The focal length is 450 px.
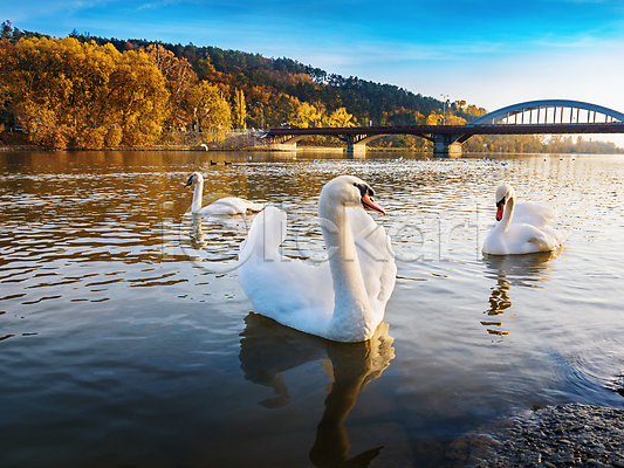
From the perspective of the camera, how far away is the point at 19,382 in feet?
11.3

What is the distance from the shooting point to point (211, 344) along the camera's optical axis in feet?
13.4

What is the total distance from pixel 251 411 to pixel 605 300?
4.47 metres

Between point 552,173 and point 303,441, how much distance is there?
34.0 metres

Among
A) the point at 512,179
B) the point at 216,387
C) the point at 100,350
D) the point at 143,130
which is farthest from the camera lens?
the point at 143,130

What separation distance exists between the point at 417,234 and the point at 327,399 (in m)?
6.41

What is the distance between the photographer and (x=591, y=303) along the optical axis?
5087mm

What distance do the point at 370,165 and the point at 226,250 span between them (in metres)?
34.2

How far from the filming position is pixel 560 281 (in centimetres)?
599

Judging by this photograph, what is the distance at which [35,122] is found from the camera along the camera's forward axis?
204ft

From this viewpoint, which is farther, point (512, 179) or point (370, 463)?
point (512, 179)

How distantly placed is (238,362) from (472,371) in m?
1.91

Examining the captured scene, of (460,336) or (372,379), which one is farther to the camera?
(460,336)

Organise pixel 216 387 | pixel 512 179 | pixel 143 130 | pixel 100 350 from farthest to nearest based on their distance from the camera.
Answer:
1. pixel 143 130
2. pixel 512 179
3. pixel 100 350
4. pixel 216 387

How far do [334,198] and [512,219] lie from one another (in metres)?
5.87

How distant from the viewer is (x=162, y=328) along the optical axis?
14.5 feet

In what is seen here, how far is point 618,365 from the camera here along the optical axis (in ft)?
11.7

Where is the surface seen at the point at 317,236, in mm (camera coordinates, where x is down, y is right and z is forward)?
(57, 119, 8744)

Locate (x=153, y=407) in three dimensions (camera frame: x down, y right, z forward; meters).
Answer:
(1.18, -1.07, 3.10)

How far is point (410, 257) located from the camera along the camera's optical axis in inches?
286

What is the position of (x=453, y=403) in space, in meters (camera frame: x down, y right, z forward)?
(1.18, 0.99, 3.10)

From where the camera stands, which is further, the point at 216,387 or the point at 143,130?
the point at 143,130

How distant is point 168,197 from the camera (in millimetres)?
14889
